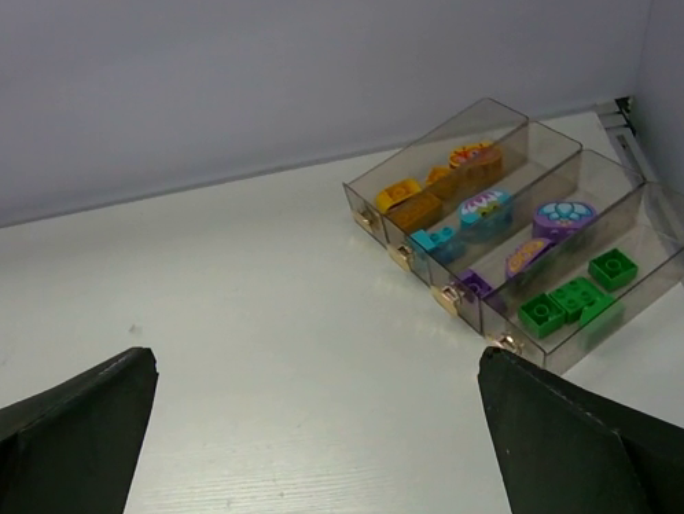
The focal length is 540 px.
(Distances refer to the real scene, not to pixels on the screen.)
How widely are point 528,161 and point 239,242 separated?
1.270 feet

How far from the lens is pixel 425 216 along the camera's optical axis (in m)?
0.66

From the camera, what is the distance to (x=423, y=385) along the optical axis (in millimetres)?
531

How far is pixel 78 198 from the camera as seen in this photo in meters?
0.90

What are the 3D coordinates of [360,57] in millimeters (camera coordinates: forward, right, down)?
(719, 23, -260)

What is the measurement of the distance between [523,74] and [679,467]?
0.75 meters

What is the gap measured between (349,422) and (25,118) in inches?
25.92

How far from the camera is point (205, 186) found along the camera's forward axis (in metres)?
0.85

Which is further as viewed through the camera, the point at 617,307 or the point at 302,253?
the point at 302,253

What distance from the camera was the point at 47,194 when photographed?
896mm

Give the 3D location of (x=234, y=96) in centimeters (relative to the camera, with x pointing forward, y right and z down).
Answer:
(76.1, -15.2, -22.3)

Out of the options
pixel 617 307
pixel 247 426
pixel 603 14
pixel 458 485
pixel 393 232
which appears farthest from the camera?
pixel 603 14

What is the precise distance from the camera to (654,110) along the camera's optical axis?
27.11 inches

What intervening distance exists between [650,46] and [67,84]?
2.483ft

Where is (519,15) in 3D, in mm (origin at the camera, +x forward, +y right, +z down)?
(680, 215, -292)

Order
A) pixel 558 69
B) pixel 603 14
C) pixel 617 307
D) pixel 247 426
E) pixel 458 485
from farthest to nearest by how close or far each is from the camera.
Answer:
pixel 558 69
pixel 603 14
pixel 247 426
pixel 617 307
pixel 458 485

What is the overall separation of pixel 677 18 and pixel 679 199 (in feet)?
0.70

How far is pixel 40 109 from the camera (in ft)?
2.54

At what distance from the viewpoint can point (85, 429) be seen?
0.341ft

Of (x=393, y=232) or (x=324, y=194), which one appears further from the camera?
(x=324, y=194)

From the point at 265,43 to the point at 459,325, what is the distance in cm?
43.2

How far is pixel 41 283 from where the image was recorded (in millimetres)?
773

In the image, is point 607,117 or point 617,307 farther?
point 607,117
